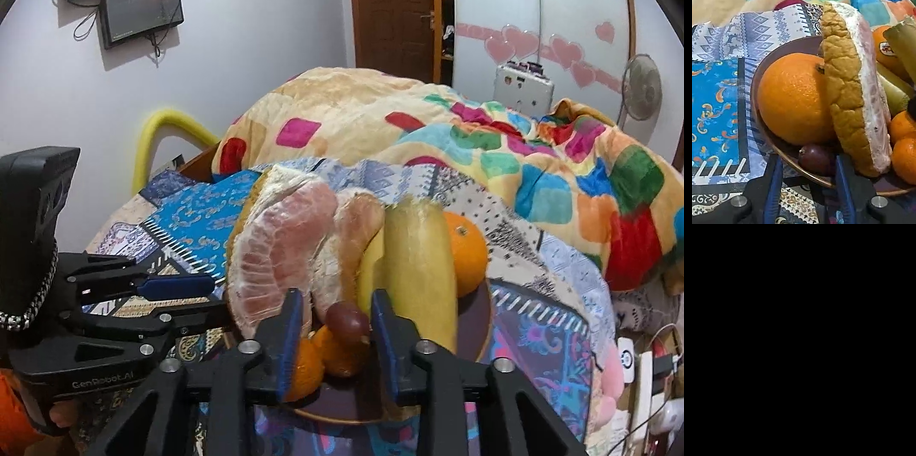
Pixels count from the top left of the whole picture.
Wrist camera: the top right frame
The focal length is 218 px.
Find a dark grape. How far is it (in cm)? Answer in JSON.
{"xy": [815, 155], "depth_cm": 12.9}
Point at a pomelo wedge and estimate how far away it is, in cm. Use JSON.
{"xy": [855, 93], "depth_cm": 10.6}
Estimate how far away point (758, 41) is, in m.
0.351
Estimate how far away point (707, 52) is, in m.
0.338
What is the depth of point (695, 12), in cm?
35.3
